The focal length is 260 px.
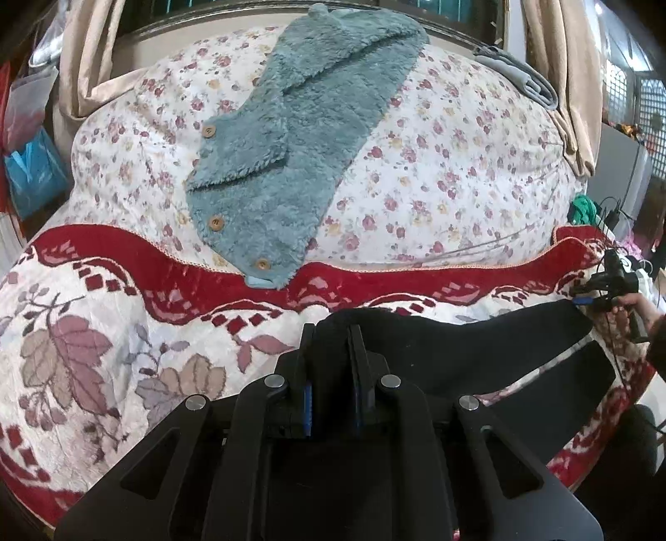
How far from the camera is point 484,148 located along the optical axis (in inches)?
19.71

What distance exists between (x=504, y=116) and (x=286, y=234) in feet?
2.09

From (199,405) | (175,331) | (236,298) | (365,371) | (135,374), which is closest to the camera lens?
(199,405)

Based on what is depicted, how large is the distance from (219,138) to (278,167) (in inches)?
5.04

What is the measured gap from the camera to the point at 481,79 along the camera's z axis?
432 mm

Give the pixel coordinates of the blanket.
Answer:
(83, 333)

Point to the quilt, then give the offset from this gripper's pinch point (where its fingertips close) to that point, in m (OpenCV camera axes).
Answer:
(437, 175), offset (0.235, -0.245, 0.365)

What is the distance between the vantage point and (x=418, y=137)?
46.8cm

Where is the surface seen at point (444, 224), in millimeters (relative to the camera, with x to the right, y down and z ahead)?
(242, -102, 497)

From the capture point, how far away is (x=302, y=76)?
0.37m

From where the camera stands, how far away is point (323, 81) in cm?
39.3

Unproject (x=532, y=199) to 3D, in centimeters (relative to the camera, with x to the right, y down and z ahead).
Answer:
(58.0, -20.8, 54.4)

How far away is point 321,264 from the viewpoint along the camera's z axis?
46.5 cm

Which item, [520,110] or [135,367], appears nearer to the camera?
[135,367]

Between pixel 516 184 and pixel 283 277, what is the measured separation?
0.67 metres

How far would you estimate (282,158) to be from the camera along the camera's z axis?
411 mm

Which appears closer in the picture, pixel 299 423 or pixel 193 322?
pixel 299 423

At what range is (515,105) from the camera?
1.493 ft
